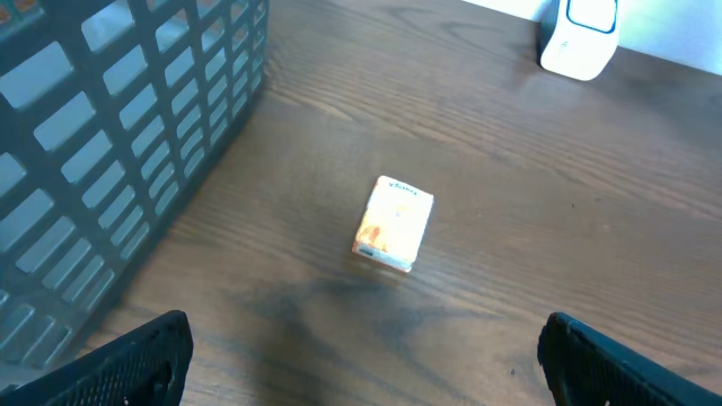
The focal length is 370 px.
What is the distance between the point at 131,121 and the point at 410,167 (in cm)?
25.3

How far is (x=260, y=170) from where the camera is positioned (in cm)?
34.0

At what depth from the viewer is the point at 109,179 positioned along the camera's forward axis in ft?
0.615

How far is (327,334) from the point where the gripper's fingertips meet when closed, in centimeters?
19.4

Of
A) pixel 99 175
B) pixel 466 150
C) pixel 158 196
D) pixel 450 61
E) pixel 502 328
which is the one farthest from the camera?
pixel 450 61

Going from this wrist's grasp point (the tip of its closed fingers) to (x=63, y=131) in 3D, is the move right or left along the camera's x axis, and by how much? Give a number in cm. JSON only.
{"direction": "left", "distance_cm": 12.0}

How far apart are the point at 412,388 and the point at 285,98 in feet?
0.997

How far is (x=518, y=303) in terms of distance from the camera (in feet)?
1.049

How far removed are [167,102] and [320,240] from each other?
15.9 cm

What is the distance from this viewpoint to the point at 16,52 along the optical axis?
11.6cm

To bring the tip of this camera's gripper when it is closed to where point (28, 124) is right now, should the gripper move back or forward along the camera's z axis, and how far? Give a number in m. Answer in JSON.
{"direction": "forward", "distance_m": 0.035}

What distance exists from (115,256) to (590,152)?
49.0cm

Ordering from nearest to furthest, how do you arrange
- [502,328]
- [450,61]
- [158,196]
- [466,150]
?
[158,196]
[502,328]
[466,150]
[450,61]

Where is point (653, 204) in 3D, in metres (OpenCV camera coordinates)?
(0.332, 0.001, 0.416)

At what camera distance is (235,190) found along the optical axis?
12.76 inches

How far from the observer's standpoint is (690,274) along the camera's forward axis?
0.373 meters

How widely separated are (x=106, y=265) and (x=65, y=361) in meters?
0.065

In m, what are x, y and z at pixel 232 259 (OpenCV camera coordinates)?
(-0.105, 0.044, 0.291)

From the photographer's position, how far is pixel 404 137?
39.7cm

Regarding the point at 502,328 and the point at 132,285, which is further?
the point at 502,328

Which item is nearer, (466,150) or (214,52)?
(214,52)

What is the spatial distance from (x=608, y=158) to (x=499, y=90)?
0.156m

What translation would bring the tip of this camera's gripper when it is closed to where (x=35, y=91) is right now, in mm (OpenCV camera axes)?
(-115, -73, 32)

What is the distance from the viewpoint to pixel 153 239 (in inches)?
10.90

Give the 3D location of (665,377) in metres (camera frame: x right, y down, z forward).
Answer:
(0.052, 0.030, 0.063)

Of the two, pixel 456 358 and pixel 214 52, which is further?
pixel 456 358

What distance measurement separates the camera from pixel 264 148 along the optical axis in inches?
13.93
